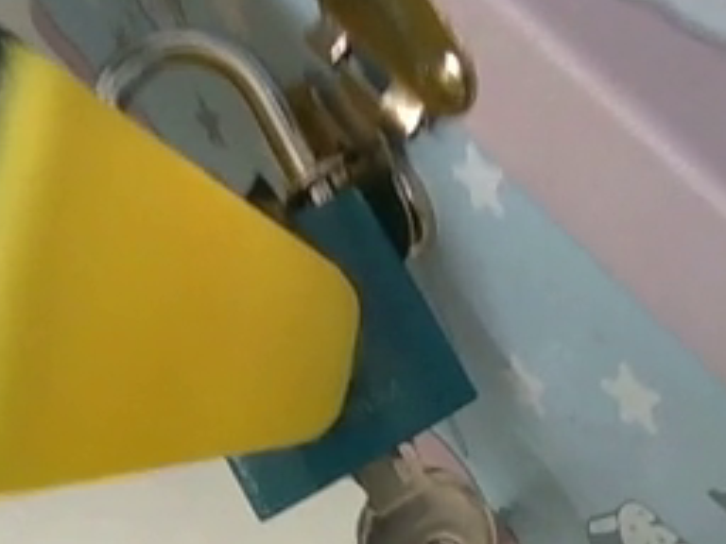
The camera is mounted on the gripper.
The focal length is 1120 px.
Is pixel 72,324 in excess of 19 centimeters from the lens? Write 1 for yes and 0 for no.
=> 0
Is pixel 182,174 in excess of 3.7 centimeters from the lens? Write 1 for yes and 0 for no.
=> 1
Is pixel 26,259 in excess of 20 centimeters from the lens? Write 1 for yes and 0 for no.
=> 0
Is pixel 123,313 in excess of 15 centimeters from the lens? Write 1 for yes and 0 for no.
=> 0
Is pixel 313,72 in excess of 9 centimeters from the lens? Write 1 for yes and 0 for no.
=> 1
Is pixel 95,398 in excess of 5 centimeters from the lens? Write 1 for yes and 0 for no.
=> 1
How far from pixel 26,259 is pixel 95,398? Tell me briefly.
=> That's roughly 1.2 centimeters.
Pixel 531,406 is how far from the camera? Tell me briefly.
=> Looks like 12.2 centimeters.
